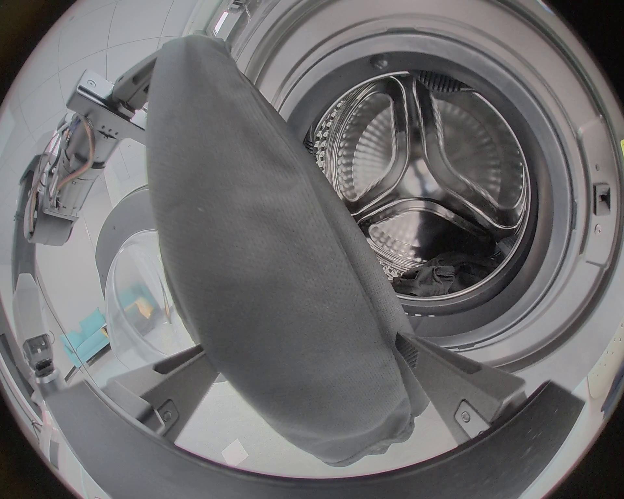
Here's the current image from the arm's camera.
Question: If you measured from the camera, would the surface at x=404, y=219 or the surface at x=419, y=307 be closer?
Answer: The surface at x=419, y=307.

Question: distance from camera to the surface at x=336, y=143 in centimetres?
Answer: ~39.8 cm.

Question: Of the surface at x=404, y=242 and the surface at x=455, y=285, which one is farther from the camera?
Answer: The surface at x=404, y=242.

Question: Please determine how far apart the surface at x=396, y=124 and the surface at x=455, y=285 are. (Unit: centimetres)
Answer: ~34.6 cm.

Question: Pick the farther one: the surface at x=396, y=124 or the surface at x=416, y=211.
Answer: The surface at x=416, y=211.

